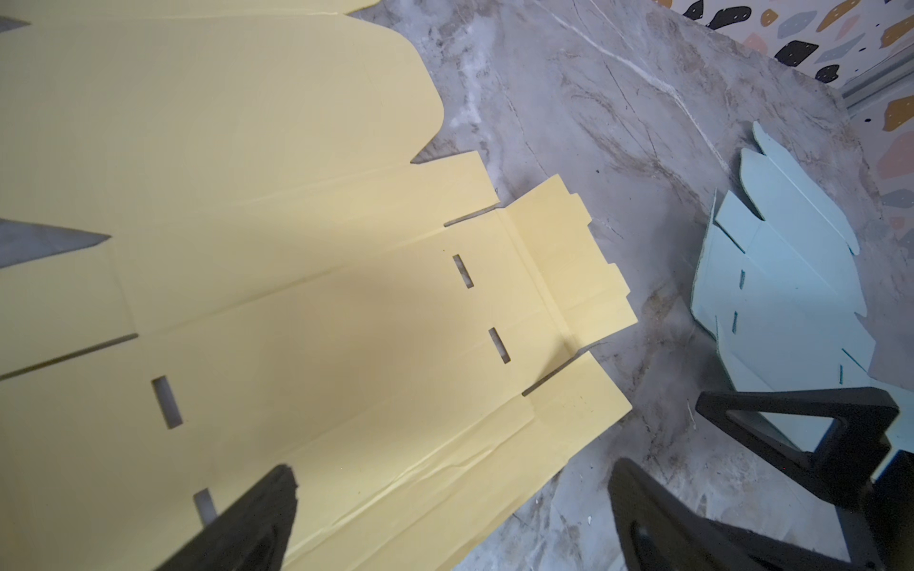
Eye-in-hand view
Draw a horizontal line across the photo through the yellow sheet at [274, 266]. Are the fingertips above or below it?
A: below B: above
A
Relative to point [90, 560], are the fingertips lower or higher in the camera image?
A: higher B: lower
A
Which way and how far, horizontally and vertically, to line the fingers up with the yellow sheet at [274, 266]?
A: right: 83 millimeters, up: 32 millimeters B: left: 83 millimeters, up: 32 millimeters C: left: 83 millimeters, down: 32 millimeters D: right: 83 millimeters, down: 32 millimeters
B
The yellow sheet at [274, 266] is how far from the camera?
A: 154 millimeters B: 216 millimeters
A
